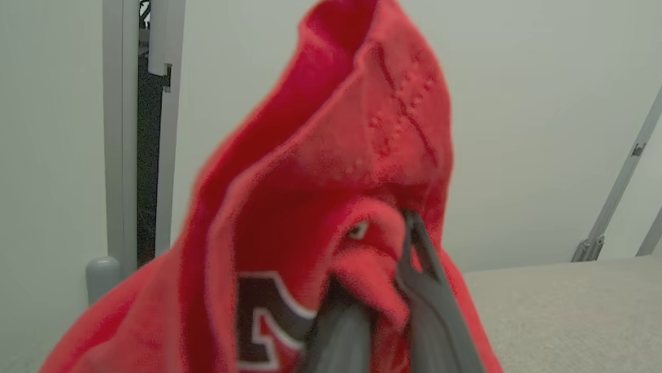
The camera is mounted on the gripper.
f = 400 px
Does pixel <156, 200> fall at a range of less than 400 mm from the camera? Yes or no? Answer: no
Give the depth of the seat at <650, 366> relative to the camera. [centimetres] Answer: About 32.2 cm.
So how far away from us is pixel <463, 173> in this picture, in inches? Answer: Close to 27.9 in.
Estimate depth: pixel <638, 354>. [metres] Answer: About 0.337 m.
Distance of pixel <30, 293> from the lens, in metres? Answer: I'd estimate 0.542 m.
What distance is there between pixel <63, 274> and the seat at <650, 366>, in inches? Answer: Roughly 26.6 in.
